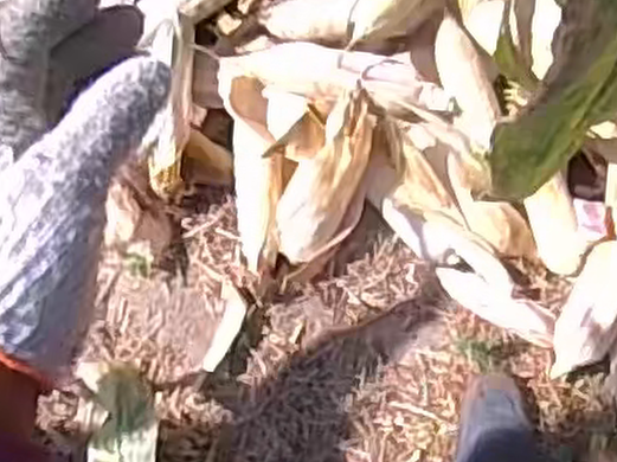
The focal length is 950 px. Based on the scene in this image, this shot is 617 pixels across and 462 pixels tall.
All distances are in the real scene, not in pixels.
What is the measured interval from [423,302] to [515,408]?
0.185 meters

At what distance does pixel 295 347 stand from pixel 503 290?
28.8 centimetres

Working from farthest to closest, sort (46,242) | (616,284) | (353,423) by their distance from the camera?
1. (353,423)
2. (616,284)
3. (46,242)

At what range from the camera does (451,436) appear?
1.219 meters

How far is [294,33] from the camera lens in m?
1.247

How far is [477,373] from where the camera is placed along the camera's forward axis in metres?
1.190

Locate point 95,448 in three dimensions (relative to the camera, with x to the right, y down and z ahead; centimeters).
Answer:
(-24.0, 24.6, 108.4)

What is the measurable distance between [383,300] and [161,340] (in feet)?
1.005

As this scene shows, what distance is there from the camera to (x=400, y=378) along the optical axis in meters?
1.242

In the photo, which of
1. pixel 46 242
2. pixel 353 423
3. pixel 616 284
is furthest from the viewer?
pixel 353 423

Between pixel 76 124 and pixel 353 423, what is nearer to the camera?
pixel 76 124

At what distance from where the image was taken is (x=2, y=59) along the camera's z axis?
0.353m

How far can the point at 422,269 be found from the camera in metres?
1.270

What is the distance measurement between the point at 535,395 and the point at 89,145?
977 millimetres

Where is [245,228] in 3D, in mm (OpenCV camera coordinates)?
(-84, -4, 1288)

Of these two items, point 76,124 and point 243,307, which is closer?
point 76,124

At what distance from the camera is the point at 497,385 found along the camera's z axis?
117.3 cm

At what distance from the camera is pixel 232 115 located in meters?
1.292

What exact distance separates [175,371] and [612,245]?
0.600 meters

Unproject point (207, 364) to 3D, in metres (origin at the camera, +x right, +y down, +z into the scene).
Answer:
(-0.134, 0.179, 1.277)

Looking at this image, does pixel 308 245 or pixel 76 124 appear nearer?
pixel 76 124

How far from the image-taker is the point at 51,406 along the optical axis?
130.5 cm

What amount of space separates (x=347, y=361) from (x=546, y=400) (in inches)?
10.43
